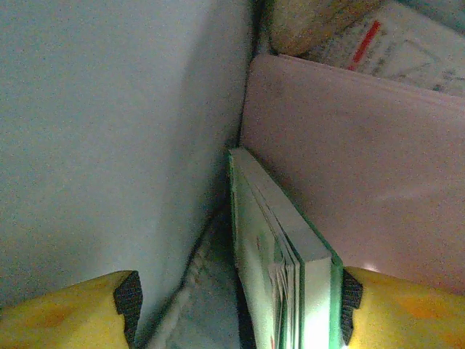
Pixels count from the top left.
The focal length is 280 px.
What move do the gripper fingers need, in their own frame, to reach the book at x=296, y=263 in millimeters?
Right 18 mm; up 10 mm; back 3 mm
